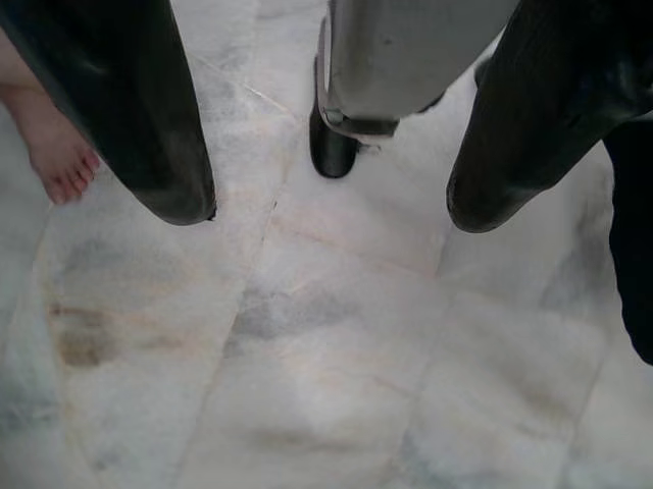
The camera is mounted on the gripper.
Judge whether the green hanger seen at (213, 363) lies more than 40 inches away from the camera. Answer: This photo doesn't show any green hanger.
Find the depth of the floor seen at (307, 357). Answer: Looks like 25.5 inches.
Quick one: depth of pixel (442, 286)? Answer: Estimated at 25.9 inches.
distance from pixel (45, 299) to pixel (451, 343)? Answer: The distance is about 25.2 inches.
